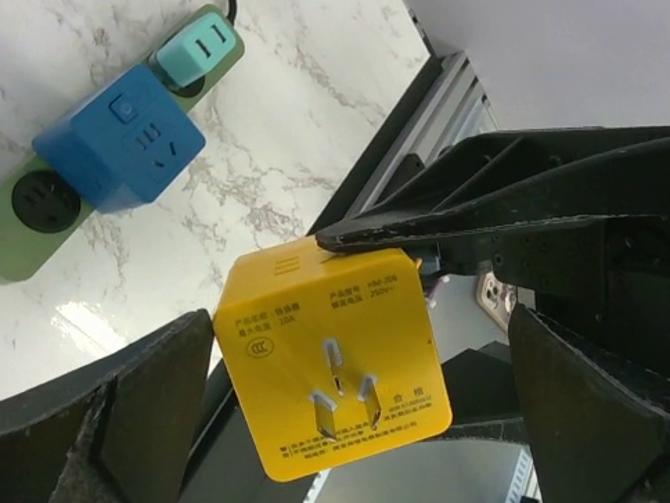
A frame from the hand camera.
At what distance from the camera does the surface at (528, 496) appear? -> In camera coordinates, the surface at (528, 496) has a depth of 778 millimeters.
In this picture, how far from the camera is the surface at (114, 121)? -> The picture puts the surface at (114, 121) at a depth of 294 millimeters.
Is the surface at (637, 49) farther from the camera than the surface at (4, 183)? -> yes
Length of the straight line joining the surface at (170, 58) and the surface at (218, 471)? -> Taking depth into account, the surface at (170, 58) and the surface at (218, 471) are 305 millimeters apart.
